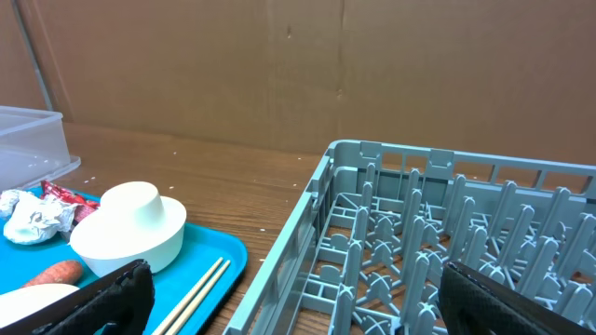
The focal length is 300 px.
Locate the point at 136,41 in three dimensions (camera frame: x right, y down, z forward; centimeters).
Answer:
(-35.9, -28.3, 67.8)

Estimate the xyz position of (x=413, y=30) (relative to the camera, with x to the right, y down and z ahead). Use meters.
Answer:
(0.196, -0.226, 0.499)

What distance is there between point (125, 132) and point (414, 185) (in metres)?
0.723

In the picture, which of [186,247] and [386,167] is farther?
[386,167]

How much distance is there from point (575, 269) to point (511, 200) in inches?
3.66

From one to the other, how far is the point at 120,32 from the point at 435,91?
0.684m

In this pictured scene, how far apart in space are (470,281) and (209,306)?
276mm

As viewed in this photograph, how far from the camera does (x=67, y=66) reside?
775 mm

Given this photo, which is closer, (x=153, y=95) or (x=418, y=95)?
(x=418, y=95)

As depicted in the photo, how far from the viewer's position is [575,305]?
214mm

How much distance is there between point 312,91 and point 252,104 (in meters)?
0.136

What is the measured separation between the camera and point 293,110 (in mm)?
624

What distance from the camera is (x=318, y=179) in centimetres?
33.0

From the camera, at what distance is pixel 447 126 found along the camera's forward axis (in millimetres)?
542

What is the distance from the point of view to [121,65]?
718 mm

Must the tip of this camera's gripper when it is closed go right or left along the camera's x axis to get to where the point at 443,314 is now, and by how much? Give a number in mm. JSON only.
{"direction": "right", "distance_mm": 47}

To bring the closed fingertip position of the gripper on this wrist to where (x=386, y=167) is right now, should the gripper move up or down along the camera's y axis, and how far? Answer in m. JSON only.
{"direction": "up", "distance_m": 0.034}

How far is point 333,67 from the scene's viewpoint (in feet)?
1.850

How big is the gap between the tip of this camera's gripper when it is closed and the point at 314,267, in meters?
0.258

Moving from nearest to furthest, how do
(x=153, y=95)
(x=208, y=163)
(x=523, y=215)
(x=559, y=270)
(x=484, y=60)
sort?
1. (x=523, y=215)
2. (x=559, y=270)
3. (x=484, y=60)
4. (x=208, y=163)
5. (x=153, y=95)

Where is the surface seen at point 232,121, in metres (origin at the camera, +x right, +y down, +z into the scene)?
(-0.142, -0.101, 0.682)

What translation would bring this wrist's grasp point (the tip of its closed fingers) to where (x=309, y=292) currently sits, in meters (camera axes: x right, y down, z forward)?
(0.015, 0.095, 0.215)

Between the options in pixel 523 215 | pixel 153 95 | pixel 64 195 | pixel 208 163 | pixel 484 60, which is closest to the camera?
pixel 523 215

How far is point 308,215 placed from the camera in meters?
0.306

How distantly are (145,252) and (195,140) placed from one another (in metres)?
0.459

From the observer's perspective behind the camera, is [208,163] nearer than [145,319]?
No

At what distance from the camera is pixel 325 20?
53.5 centimetres
